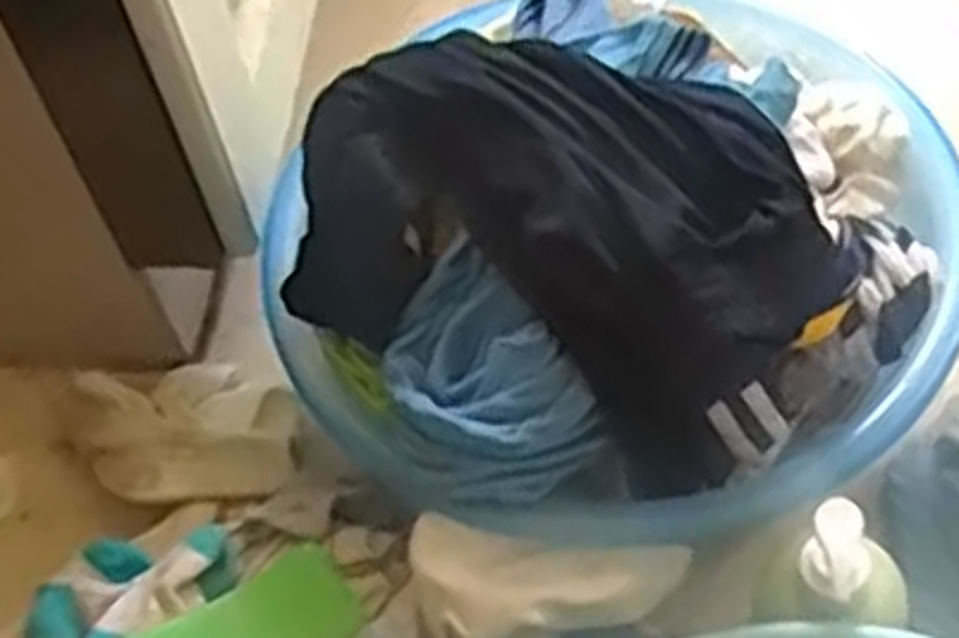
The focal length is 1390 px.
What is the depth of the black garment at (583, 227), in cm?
65.4
